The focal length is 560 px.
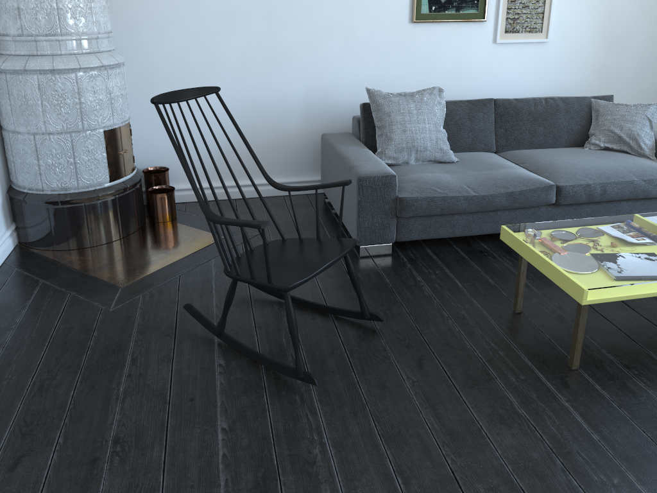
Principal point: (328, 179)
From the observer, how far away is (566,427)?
1906 mm

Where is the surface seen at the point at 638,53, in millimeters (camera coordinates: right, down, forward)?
(2427, -981, 4420)

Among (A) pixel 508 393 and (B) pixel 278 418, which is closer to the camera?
(B) pixel 278 418

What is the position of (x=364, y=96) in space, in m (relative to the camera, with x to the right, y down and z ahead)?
(0.26, -0.59, 4.06)

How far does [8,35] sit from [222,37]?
1260 mm

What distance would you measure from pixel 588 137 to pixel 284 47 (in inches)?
88.0

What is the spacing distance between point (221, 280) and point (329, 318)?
2.19 ft

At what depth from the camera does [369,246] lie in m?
3.14

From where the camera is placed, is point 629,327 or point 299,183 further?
point 299,183

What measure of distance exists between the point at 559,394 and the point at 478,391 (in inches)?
11.5

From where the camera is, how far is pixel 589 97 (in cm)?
405

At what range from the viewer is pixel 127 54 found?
365 centimetres

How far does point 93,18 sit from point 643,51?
3.99m

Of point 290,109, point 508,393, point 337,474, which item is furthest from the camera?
point 290,109

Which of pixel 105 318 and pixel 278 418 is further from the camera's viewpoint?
pixel 105 318

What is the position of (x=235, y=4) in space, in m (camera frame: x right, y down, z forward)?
(-0.61, -1.14, 3.69)

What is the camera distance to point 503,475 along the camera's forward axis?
67.5 inches

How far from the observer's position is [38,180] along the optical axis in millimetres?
3133

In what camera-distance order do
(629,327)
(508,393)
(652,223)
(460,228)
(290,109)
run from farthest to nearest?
(652,223)
(290,109)
(460,228)
(629,327)
(508,393)

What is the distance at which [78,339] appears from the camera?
2.40 m

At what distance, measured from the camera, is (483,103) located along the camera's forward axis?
12.7ft

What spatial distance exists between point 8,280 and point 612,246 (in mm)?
10450

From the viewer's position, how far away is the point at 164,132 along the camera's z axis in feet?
12.6
